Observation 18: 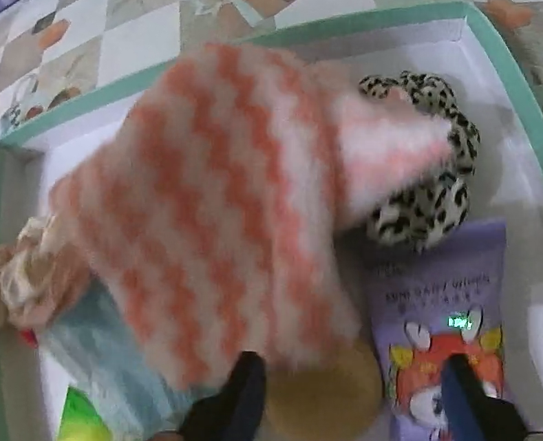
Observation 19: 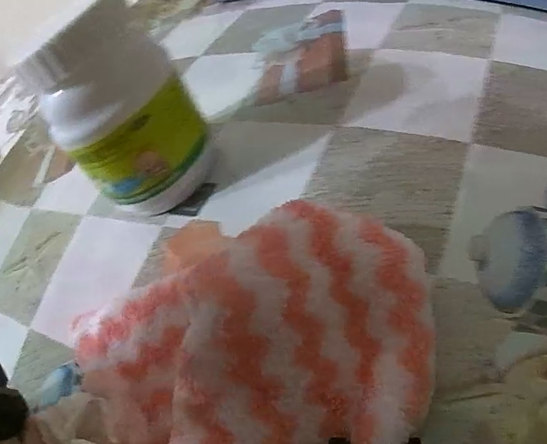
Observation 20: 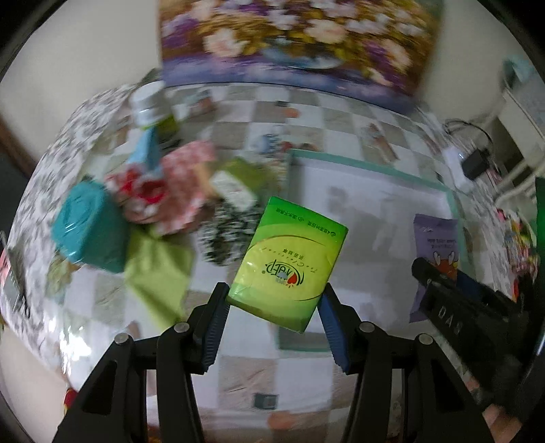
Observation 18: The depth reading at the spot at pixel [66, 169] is 23.9 cm.
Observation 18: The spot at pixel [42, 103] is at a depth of 27.3 cm.
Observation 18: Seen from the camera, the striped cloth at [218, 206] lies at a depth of 13.4 cm.
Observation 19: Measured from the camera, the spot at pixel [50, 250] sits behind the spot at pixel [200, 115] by 3.1 cm.
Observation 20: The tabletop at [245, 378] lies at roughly 17.4 cm from the camera.
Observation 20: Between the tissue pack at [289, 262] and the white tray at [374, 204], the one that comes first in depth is the tissue pack.
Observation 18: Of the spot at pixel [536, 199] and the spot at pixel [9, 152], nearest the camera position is the spot at pixel [536, 199].
